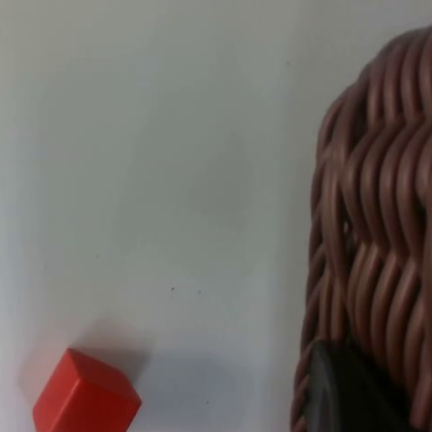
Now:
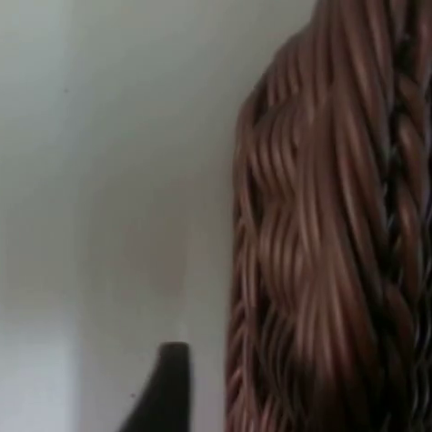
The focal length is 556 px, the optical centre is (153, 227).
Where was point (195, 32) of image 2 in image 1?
out of view
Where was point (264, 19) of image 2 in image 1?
out of view
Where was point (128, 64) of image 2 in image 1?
out of view
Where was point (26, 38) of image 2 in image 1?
out of view
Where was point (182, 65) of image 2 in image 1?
out of view
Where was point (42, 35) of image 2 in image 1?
out of view
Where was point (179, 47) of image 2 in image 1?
out of view
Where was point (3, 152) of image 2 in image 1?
out of view
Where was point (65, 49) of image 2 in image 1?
out of view
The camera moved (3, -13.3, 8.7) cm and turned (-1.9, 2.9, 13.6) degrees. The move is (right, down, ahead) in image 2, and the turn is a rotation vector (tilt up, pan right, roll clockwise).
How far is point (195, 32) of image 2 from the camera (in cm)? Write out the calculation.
Same point in image 1: out of view, so can't triangulate
Depth by eye: about 14.5 cm
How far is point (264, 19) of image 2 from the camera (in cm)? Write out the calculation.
Same point in image 1: out of view, so can't triangulate
Depth by eye: about 15.2 cm
